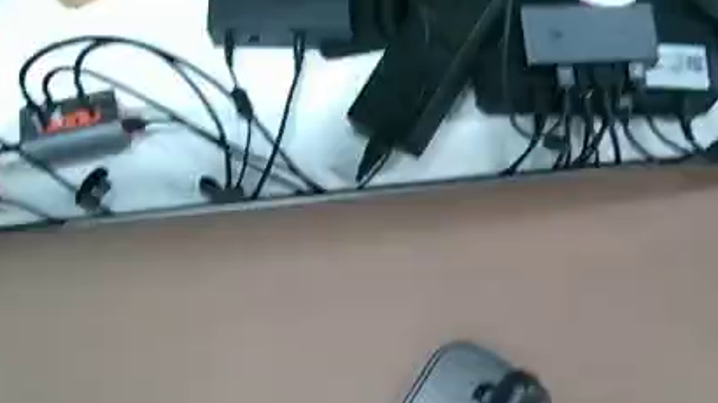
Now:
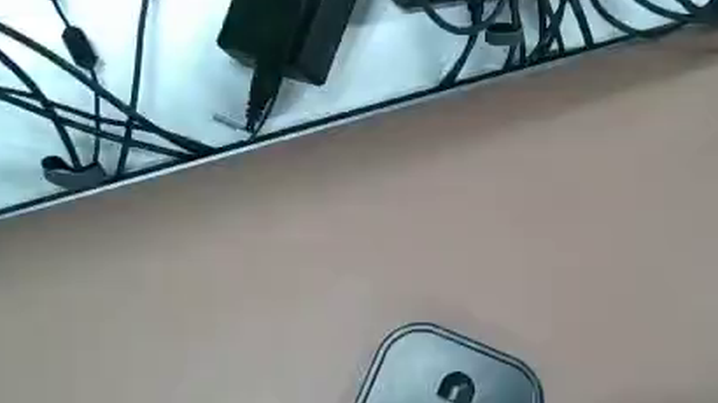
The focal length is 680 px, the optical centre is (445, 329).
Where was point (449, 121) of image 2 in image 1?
[507, 199]
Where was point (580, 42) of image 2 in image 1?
[611, 158]
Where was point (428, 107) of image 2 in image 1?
[493, 187]
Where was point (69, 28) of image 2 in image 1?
[236, 88]
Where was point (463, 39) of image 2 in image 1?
[526, 142]
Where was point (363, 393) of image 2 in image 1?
[415, 388]
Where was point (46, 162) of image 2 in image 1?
[202, 179]
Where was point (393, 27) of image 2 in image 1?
[476, 125]
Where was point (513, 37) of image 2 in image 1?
[563, 147]
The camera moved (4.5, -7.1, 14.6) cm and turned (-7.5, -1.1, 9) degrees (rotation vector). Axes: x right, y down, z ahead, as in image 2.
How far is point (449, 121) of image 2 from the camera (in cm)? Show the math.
Same point in image 1: (507, 199)
Lens distortion: small
With the camera's turn undone = (507, 199) rotated by (7.5, 1.1, -9) degrees = (494, 94)
Disparity in x = 494 − 449 = 45 px
Pixels from centre = 494 − 445 = 49 px
Depth = (focal length × move right − pixels from centre × move ahead) / disparity = (680 × 4.5 − 49 × 14.6) / 45 = (3060 − 715.4) / 45 = 2344.6 / 45 = 52.1 cm
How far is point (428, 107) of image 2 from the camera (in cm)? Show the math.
Same point in image 1: (493, 187)
Lens distortion: small
With the camera's turn undone = (493, 187) rotated by (7.5, 1.1, -9) degrees = (477, 84)
Disparity in x = 477 − 428 = 49 px
Pixels from centre = 477 − 445 = 32 px
Depth = (focal length × move right − pixels from centre × move ahead) / disparity = (680 × 4.5 − 32 × 14.6) / 49 = (3060 − 467.2) / 49 = 2592.8 / 49 = 52.9 cm
